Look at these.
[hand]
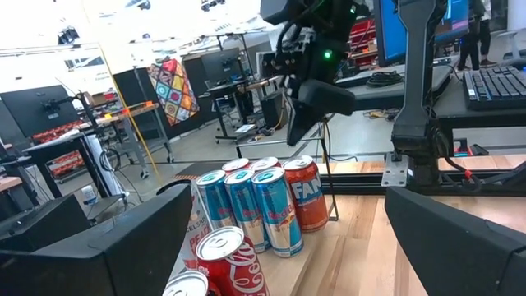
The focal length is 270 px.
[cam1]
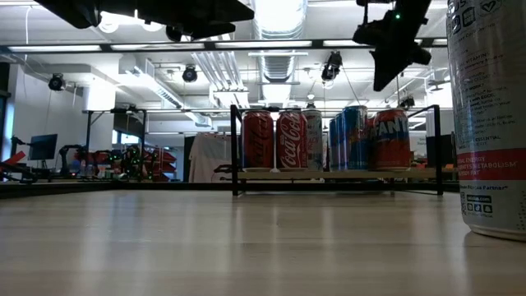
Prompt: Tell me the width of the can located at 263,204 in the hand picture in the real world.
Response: 50 mm.

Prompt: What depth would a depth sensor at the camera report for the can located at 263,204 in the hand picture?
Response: 399 mm.

